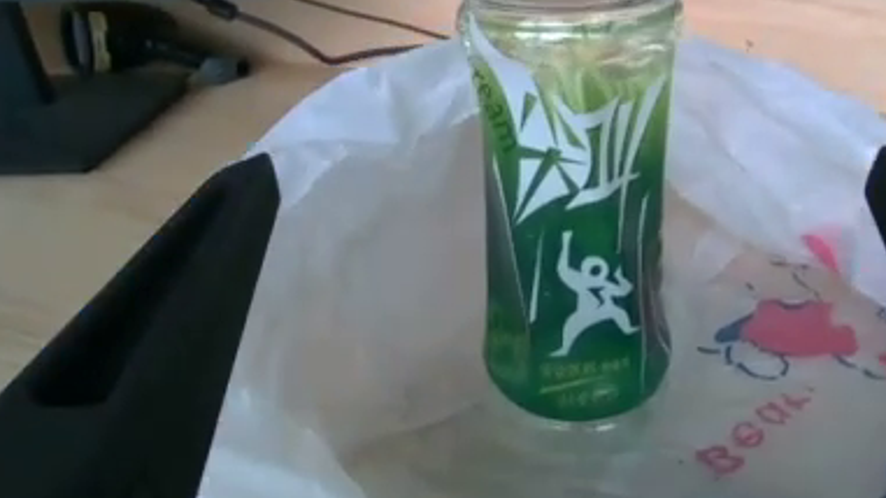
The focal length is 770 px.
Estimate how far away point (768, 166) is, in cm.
34.9
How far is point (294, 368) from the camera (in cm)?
24.2
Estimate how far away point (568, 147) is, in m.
0.227
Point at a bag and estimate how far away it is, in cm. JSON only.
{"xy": [787, 482], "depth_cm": 26.9}
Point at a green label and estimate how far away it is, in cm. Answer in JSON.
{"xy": [575, 112], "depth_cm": 22.1}
